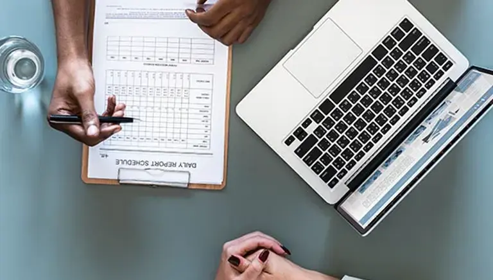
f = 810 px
The depth of the pen located at <79, 119> is 1.21 m.
In camera coordinates, the laptop keyboard located at <369, 103> has a depth of 1.27 m.
The vector from the pen located at <79, 119> to the trackpad located at <323, 58> has a length of 0.39 m.
From where the picture was taken, the trackpad located at <323, 58> is about 1.28 m away.
The spacebar key located at <353, 79> lies at a distance from the laptop keyboard located at <369, 103> of about 0.04 m.
The depth at pixel <69, 230> is 1.33 m.
The spacebar key located at <353, 79> has a depth from the camera of 1.27 m.
The depth of pixel <48, 150> is 1.33 m.
